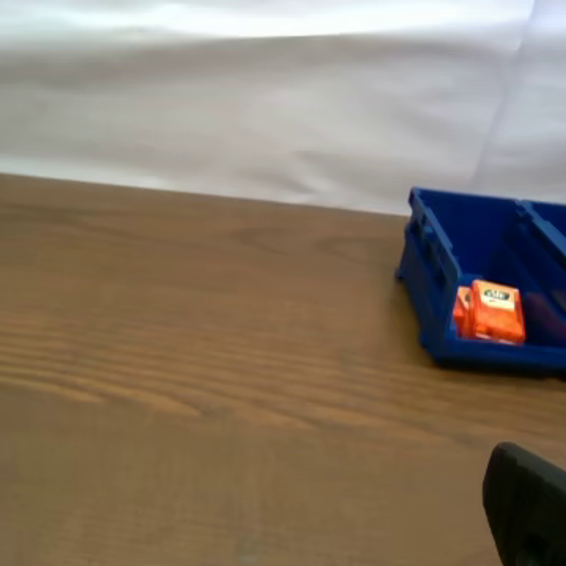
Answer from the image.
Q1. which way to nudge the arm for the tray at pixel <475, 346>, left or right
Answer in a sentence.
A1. The lateral correction needed for the tray at pixel <475, 346> is to the right.

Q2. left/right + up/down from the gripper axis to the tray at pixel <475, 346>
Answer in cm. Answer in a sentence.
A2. In the tool frame, pointing the fingers straight at the tray at pixel <475, 346> calls for a shift of 15.7 cm to the right and 12.2 cm down.

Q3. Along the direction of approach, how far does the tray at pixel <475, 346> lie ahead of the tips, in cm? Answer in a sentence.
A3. To be level with the tray at pixel <475, 346>, the gripper must still advance 23.6 cm.

